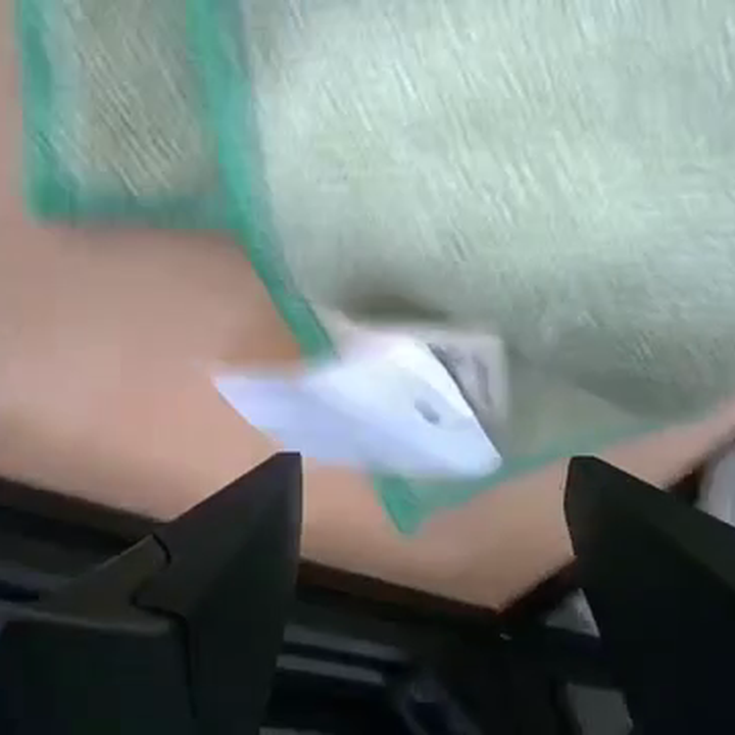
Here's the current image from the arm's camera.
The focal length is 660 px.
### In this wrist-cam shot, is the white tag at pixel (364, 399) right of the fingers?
No.

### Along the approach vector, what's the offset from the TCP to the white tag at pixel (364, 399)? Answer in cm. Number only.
2.0

